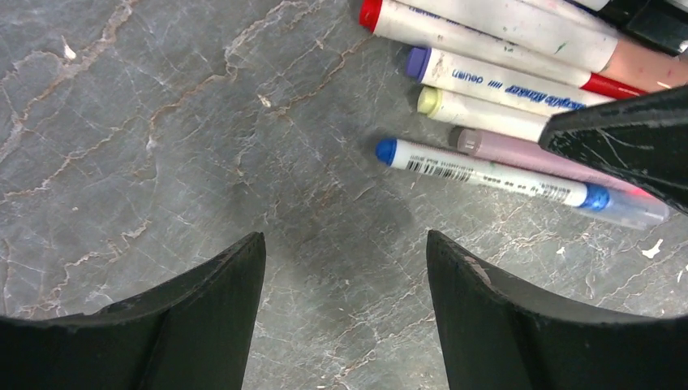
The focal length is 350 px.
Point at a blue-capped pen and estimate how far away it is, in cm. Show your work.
Location: (487, 172)
Endpoints: (375, 153), (666, 216)
Size in pixels = sqrt((666 - 375)^2 + (216 - 153)^2) = 298 px
Actual size: about 13.6 cm
Depth = focal length * actual size / size in pixels = 350 * 13.6 / 298 = 16.0 cm
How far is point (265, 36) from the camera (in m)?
0.139
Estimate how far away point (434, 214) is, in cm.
16.3
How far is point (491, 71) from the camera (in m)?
0.134
